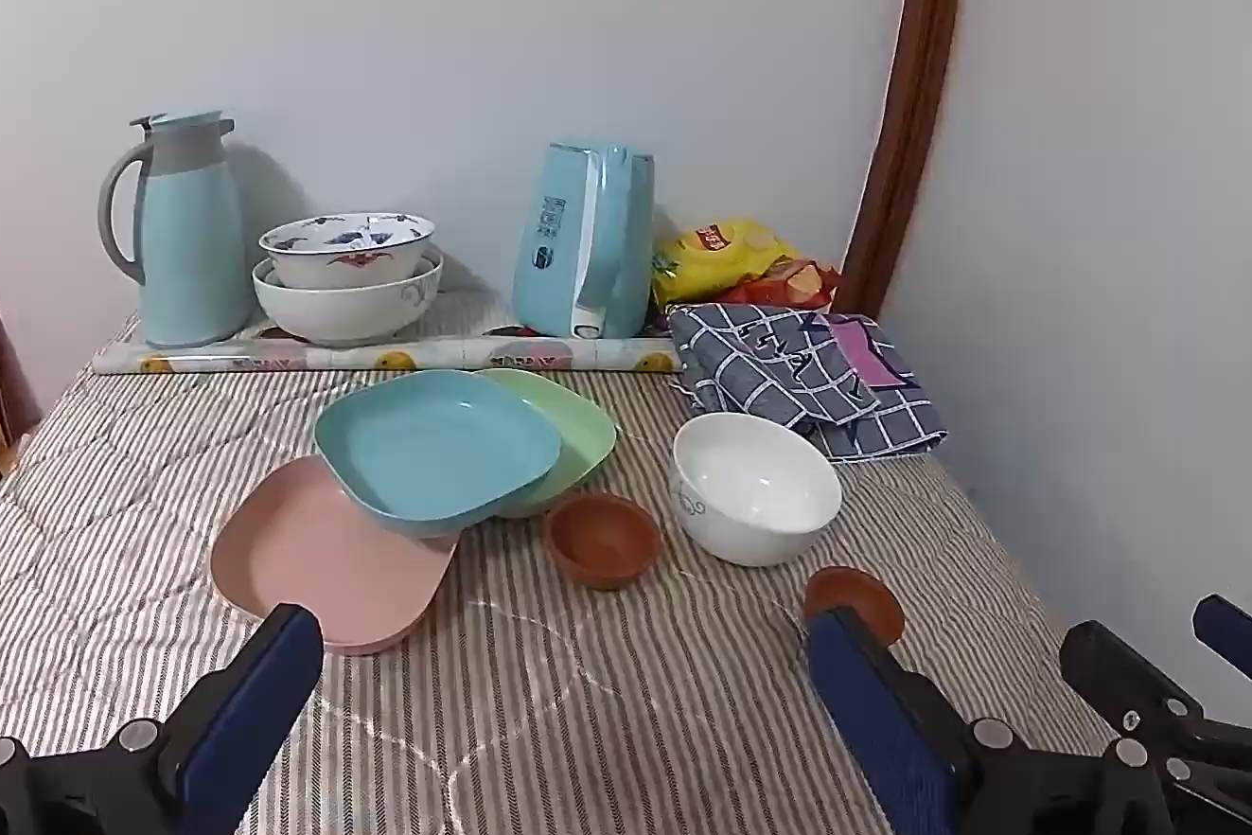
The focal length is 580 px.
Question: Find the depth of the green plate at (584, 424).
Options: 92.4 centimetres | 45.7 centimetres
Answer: 45.7 centimetres

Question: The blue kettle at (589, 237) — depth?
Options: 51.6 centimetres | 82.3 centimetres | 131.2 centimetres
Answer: 51.6 centimetres

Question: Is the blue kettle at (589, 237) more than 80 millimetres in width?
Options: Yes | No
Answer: Yes

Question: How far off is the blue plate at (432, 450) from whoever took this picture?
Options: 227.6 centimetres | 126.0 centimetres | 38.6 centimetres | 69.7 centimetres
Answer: 38.6 centimetres

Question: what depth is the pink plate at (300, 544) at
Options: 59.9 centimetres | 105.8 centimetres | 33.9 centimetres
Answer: 33.9 centimetres

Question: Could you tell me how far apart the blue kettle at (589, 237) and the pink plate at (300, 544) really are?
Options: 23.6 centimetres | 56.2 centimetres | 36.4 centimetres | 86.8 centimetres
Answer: 36.4 centimetres

